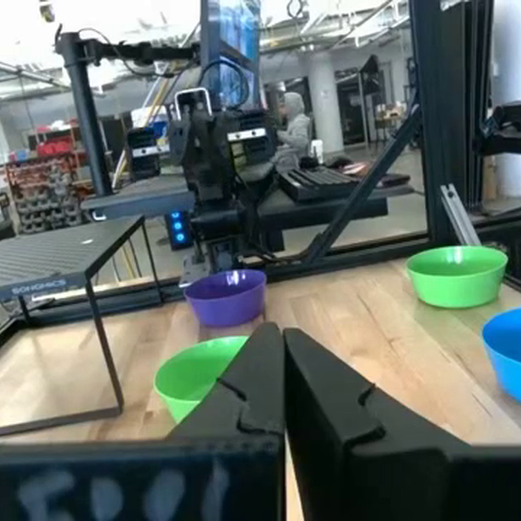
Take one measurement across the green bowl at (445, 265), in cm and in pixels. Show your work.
Actual span ≈ 10.3 cm
Edge pixels: (410, 277), (502, 277)
Span in the image = 502 - 410 = 92 px
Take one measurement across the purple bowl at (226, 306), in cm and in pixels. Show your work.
Actual span ≈ 10.0 cm
Edge pixels: (189, 303), (264, 294)
Span in the image = sqrt((264 - 189)^2 + (303 - 294)^2) = 76 px
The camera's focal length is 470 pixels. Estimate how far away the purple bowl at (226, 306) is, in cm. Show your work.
Distance = focal length * actual span / span in the image = 470 * 10.0 / 76 = 61.8 cm
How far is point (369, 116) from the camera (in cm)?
393.9
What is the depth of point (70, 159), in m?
4.258
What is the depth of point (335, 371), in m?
0.081
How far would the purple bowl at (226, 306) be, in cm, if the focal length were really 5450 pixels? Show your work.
Distance = focal length * actual span / span in the image = 5450 * 10.0 / 76 = 717.1 cm
